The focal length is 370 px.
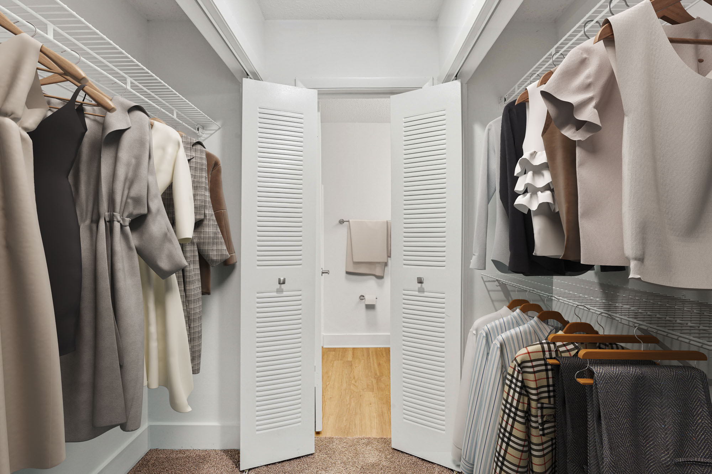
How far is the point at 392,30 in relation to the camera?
2.09 m

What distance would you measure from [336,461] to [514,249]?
1449 mm

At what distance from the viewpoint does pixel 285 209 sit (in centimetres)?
191

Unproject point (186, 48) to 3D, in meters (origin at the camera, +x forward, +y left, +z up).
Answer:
(2.02, 0.94, 1.05)

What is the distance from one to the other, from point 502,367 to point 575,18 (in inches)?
68.9

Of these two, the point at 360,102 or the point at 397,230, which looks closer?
the point at 397,230

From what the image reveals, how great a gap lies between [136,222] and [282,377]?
1156 mm

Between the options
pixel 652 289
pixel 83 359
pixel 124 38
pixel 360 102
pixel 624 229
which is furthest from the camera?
pixel 360 102

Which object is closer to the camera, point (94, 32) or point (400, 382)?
point (94, 32)

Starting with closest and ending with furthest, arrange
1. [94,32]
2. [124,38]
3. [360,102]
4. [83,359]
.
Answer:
[83,359]
[94,32]
[124,38]
[360,102]

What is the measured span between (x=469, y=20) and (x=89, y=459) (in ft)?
7.97

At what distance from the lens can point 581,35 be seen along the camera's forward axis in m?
1.05

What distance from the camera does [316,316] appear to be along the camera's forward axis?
2.09m

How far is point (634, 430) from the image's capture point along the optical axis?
0.79 metres

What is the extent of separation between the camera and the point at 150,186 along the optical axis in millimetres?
1106

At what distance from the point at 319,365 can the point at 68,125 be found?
5.59 ft

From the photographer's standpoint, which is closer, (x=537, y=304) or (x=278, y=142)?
(x=537, y=304)

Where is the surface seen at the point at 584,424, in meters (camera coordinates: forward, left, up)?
(0.90, -0.56, -0.46)

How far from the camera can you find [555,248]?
0.92 metres

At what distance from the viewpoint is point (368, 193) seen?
3.77 meters

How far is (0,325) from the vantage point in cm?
68

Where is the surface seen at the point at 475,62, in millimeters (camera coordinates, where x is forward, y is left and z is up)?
(1735, -568, 829)

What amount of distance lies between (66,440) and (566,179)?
1331 mm
